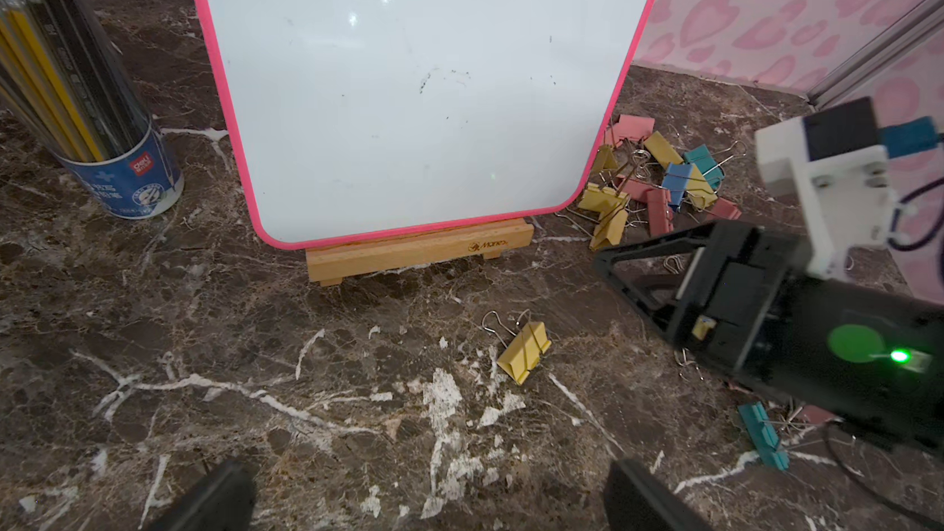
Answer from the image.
**How distant is the mustard clip at pixel (529, 345) from the gripper fingertips? Answer in a sentence.**
The gap is 24.9 centimeters.

**What left-right shift would put the TCP in line with the wooden stand at pixel (334, 263)? Tell me briefly.**
For the wooden stand at pixel (334, 263): 7.0 centimeters left.

**Along the tool's pointing axis, how far past the tip is the wooden stand at pixel (334, 263)? Tell me briefly.**
18.8 centimeters in the pointing direction.

